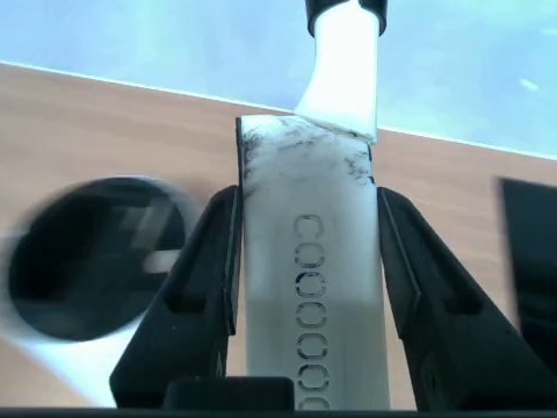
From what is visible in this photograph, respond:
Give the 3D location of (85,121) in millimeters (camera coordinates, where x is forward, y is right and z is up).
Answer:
(735, -373, 169)

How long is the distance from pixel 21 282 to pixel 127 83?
1.858 ft

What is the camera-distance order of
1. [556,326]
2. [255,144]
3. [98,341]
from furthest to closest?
[556,326], [98,341], [255,144]

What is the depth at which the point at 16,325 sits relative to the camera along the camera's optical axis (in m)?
0.26

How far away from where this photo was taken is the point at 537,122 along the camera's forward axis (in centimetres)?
57.9

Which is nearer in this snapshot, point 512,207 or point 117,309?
point 117,309

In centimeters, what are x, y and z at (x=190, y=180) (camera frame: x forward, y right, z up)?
(62.3, -14.3, 4.6)

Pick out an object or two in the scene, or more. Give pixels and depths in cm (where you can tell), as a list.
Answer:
- holder (86, 267): 29.4 cm
- blade (311, 232)

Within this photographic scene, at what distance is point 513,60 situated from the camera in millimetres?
521

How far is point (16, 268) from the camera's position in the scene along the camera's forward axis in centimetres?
28.3

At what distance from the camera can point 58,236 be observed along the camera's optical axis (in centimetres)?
30.3

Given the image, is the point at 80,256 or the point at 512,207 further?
the point at 512,207

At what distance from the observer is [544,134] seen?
1.938ft

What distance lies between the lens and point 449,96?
0.59 m

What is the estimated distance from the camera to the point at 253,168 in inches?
5.37

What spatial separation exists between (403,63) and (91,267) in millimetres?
503

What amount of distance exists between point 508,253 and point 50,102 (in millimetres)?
876
